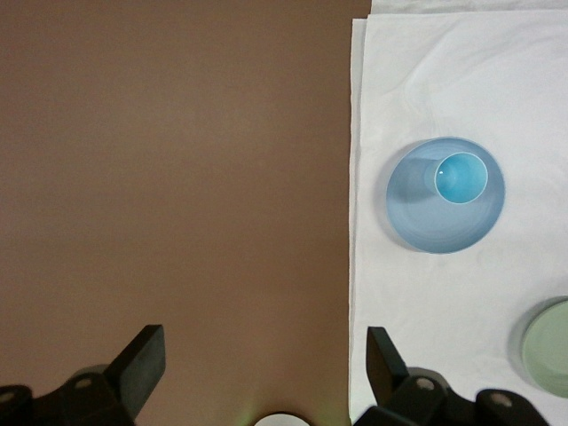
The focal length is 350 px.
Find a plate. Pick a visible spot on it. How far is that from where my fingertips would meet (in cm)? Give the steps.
Where the fingertips would meet: pixel (265, 346), depth ~ 16.4 cm
Plate: pixel (435, 225), depth ~ 59.4 cm
Ahead = object depth - fingertip depth = 59.4 - 16.4 = 43.0 cm
Right of the fingertips ~ 26.8 cm
Down from the fingertips ~ -4.7 cm
Distance = sqrt(ahead**2 + right**2 + down**2) = sqrt(43.0**2 + 26.8**2 + (-4.7)**2) = 50.9 cm
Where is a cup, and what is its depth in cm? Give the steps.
Position in the image: (456, 177)
Opposite edges: (448, 155), (466, 203)
Apparent size = sqrt((466 - 448)**2 + (203 - 155)**2) = 51 px
True size ~ 8.4 cm
Distance from the camera = focal length * true size / apparent size = 350 * 8.4 / 51 = 57.6 cm
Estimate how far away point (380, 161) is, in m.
0.59
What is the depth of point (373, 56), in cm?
55.8
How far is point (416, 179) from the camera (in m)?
0.59
